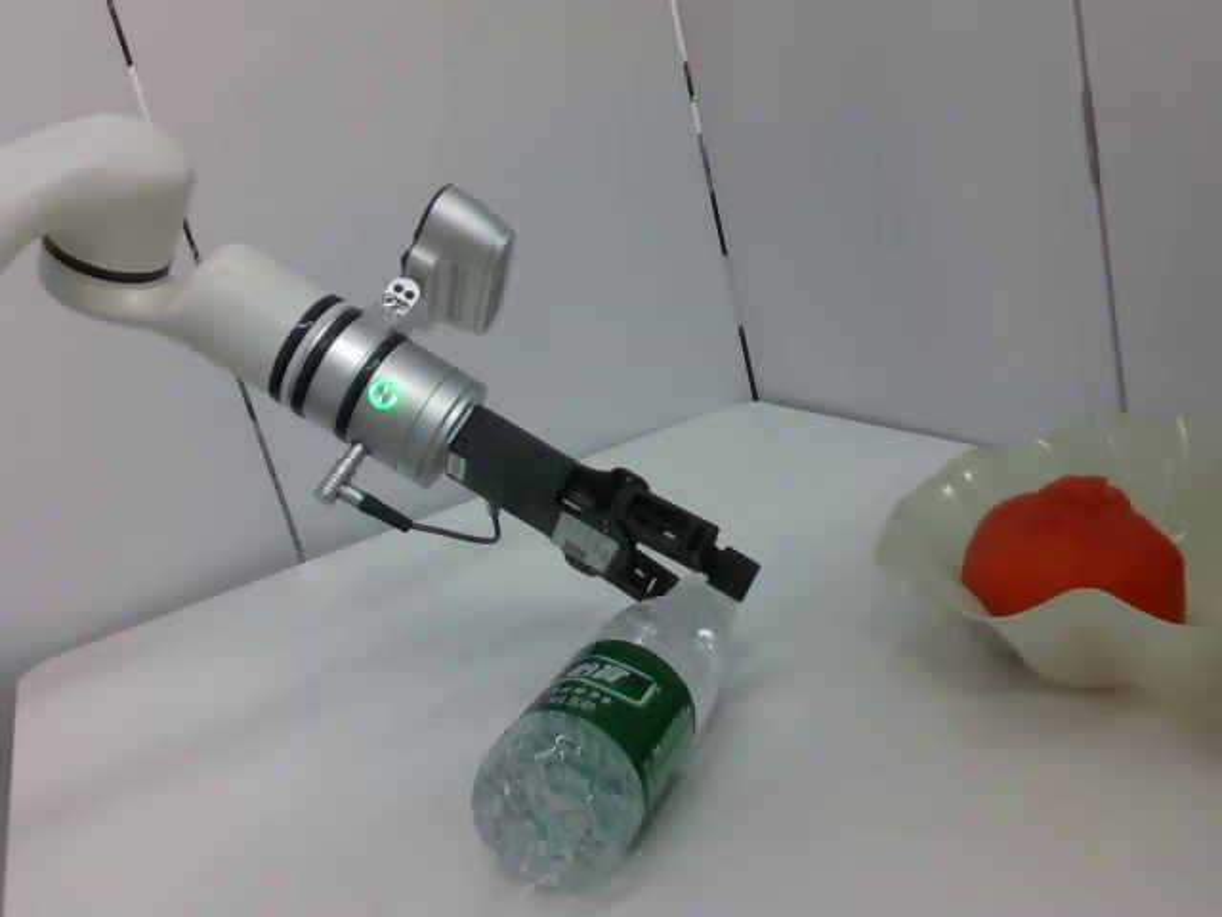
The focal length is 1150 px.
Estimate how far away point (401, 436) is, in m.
0.493
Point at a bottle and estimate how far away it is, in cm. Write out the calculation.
Location: (569, 782)
Endpoints: (545, 690), (676, 769)
Span in the image = sqrt((676 - 545)^2 + (769 - 690)^2) = 153 px
True span ≈ 5.8 cm
Depth = focal length * true span / span in the image = 1150 * 5.8 / 153 = 43.6 cm
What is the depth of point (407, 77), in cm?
83.4
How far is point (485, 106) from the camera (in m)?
0.862
